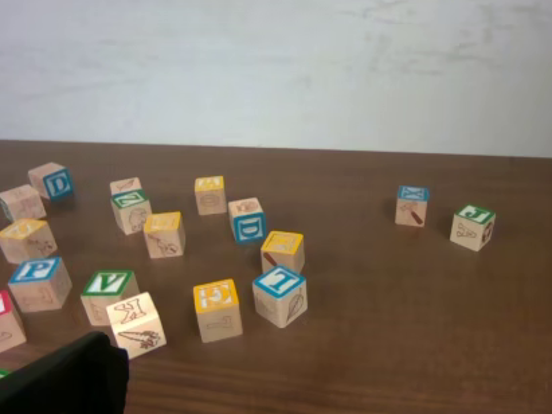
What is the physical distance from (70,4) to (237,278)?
0.466 metres

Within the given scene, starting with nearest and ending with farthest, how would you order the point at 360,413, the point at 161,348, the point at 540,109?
the point at 360,413
the point at 161,348
the point at 540,109

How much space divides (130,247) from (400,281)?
26.2 cm

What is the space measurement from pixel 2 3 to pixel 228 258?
1.661 ft

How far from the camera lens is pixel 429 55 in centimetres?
54.3

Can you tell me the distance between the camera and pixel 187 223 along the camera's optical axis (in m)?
0.477

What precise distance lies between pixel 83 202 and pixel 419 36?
0.458 meters

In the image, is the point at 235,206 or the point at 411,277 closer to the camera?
the point at 411,277

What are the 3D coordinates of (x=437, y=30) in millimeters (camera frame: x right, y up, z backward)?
(204, 224, -526)

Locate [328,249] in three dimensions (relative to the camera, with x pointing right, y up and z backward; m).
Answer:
(0.051, -0.041, -0.418)

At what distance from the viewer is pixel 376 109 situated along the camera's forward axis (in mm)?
593

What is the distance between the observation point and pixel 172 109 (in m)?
0.655

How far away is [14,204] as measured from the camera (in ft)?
1.596

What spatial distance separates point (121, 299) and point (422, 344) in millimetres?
227

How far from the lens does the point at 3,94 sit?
70.1cm

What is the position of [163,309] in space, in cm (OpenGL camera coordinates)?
(-8.9, -8.3, -36.4)

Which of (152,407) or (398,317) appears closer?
(152,407)

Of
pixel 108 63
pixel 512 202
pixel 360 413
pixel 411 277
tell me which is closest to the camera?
pixel 360 413

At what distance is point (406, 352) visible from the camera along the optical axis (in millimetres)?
302

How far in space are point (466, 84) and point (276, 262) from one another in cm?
37.2

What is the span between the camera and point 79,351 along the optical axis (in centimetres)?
8.4

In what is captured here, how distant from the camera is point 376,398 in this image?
0.899ft

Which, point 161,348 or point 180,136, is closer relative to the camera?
point 161,348
